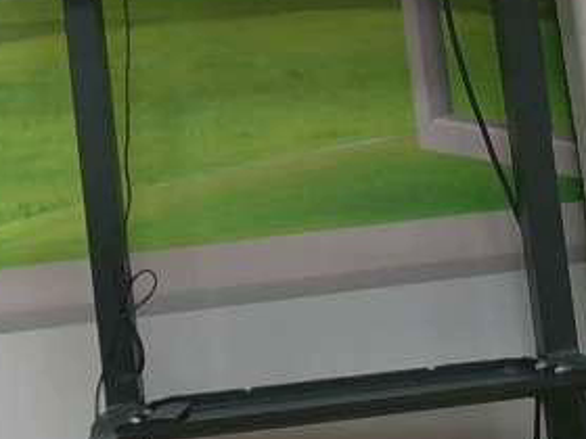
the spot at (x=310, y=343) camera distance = 108.4 cm
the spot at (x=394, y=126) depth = 111.6 cm
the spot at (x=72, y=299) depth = 107.5 cm
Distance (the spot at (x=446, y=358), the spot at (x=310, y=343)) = 18.5 cm
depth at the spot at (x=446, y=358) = 109.2 cm
